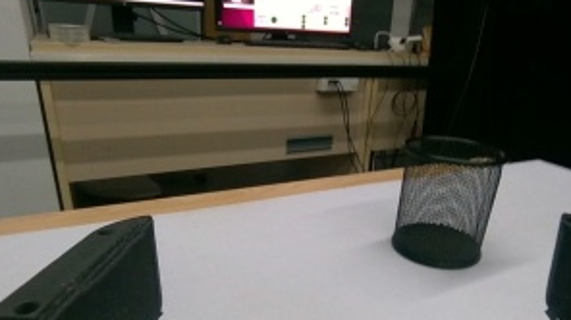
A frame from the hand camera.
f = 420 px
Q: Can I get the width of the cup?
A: 7.7 centimetres
